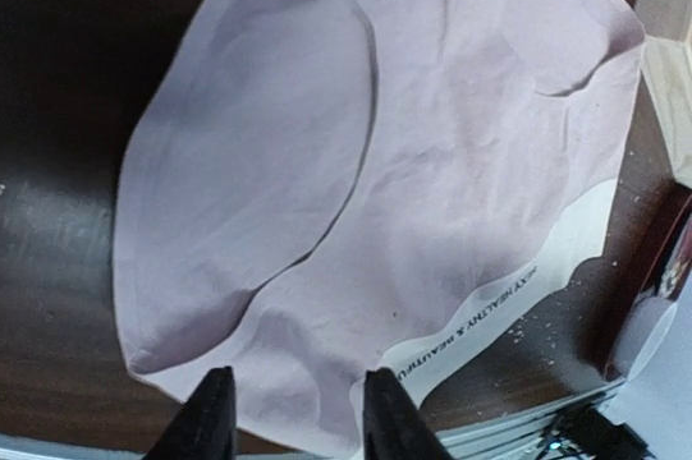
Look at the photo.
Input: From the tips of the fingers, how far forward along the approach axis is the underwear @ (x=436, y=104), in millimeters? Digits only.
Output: 116
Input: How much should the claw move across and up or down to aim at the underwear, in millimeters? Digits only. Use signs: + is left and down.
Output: [-60, -35]
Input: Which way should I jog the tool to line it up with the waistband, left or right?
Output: right
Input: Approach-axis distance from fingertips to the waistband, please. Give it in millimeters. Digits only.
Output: 152
